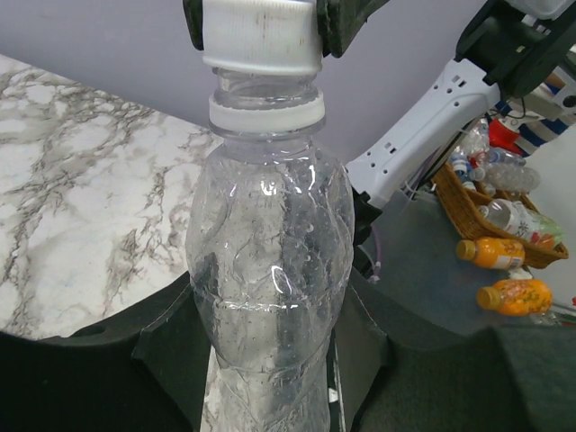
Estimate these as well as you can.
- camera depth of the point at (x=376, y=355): 71 mm.
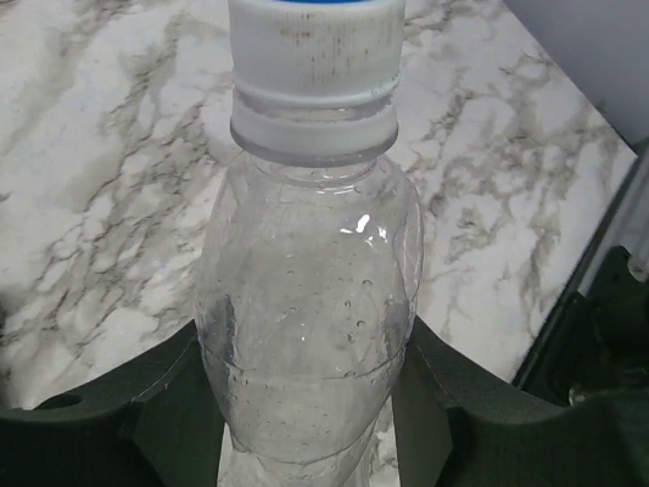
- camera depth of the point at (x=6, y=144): 321 mm.
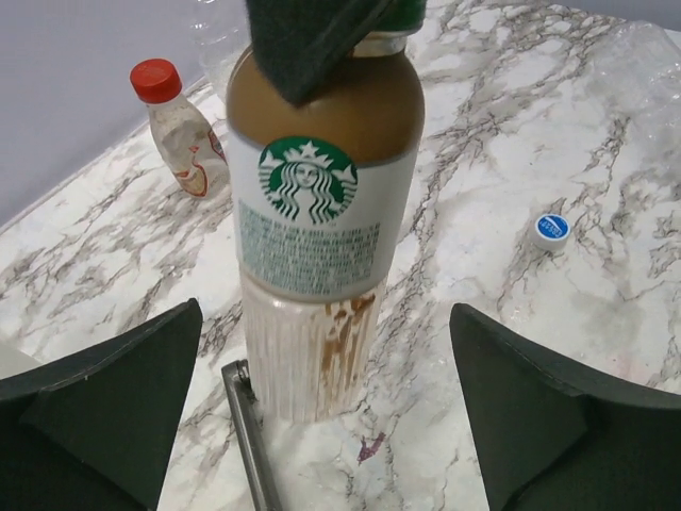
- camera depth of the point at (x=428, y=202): 419 mm.
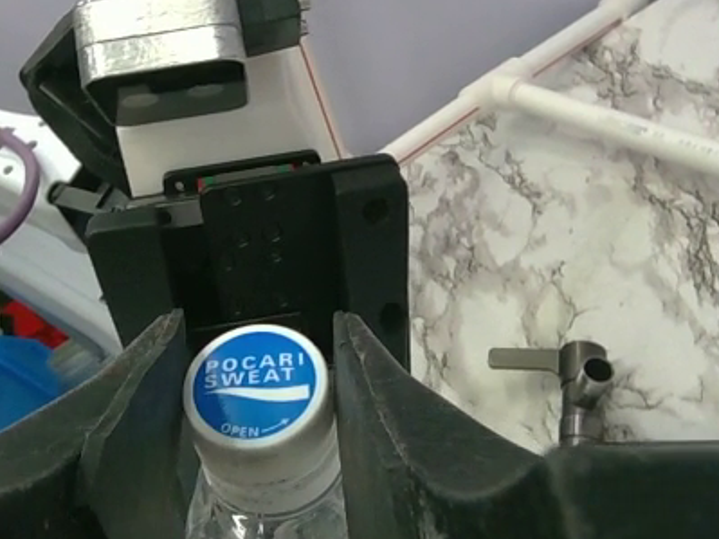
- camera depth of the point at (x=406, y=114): 793 mm.
